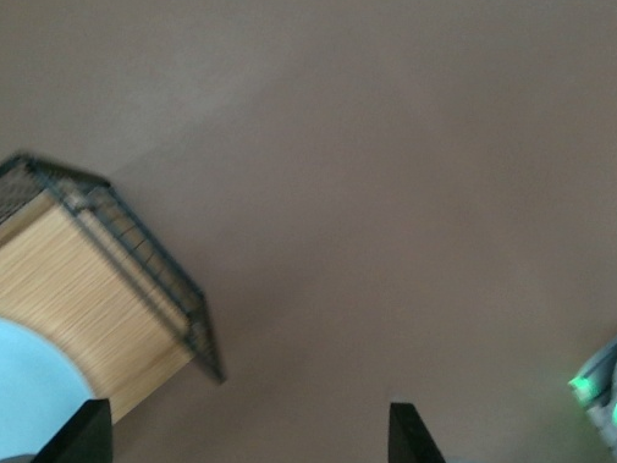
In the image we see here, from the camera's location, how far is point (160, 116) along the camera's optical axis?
469 mm

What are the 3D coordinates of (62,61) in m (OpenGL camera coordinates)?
(-0.235, 0.162, -0.442)

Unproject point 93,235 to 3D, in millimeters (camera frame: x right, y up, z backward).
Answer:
(-137, -2, -295)

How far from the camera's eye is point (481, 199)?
568 millimetres

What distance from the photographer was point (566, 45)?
0.583 metres

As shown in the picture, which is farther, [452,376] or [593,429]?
[593,429]

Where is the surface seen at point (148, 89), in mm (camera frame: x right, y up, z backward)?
(-159, 140, -464)

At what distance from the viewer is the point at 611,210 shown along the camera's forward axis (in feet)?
2.029

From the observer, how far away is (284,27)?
49.3cm

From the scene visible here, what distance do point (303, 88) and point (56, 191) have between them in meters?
0.299

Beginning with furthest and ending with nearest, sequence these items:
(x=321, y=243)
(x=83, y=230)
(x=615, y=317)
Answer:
(x=615, y=317)
(x=321, y=243)
(x=83, y=230)

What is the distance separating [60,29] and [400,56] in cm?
34.8

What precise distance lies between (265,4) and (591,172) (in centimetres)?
44.6

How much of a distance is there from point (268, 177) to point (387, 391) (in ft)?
0.935

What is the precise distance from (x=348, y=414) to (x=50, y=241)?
384mm

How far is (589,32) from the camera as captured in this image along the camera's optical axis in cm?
59.0

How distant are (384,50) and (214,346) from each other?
36.9 cm

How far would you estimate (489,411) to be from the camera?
0.593 metres

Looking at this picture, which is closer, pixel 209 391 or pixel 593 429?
pixel 209 391

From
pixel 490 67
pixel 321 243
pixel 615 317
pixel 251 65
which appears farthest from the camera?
pixel 615 317

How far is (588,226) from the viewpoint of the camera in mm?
611

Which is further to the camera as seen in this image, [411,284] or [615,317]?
[615,317]

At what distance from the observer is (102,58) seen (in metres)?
0.451
